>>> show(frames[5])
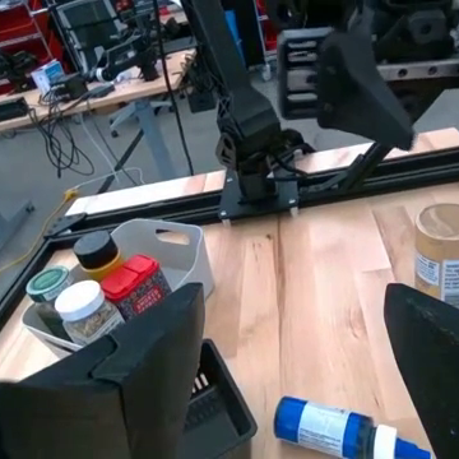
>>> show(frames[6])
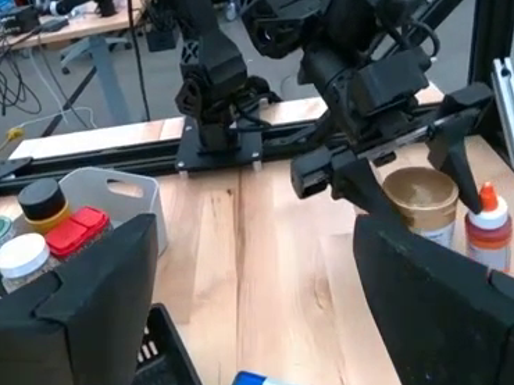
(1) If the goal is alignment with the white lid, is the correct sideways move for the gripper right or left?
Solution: left
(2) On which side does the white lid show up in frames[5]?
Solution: left
